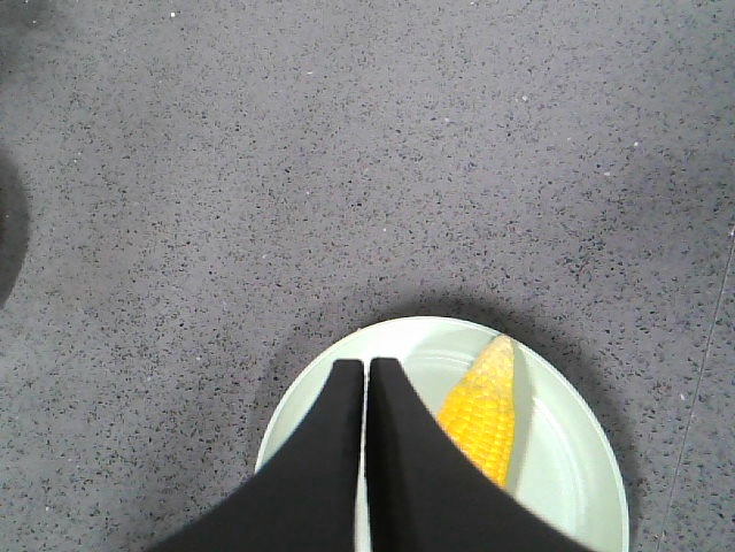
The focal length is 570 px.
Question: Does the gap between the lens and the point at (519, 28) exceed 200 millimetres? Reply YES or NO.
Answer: YES

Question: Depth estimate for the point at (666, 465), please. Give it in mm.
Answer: 307 millimetres

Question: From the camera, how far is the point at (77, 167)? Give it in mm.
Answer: 447 millimetres

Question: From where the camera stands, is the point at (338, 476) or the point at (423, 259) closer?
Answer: the point at (338, 476)

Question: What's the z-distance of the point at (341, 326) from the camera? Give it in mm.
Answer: 363 millimetres

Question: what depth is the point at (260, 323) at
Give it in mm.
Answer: 376 millimetres

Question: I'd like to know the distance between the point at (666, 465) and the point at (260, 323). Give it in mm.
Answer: 251 millimetres

